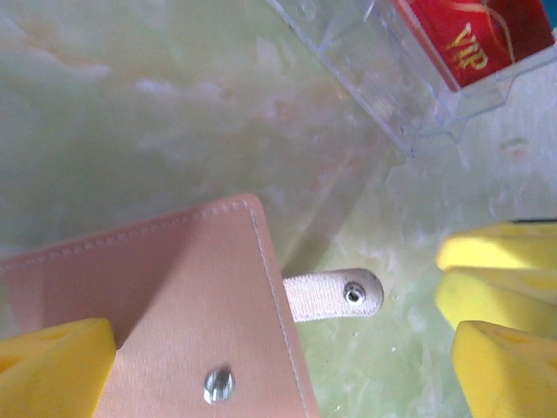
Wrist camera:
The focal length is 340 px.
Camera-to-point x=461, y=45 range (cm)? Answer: 19.1 centimeters
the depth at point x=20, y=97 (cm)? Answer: 10.5 centimeters
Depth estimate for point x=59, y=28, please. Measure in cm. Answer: 11.1 centimeters
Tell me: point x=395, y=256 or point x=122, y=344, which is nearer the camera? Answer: Point x=122, y=344
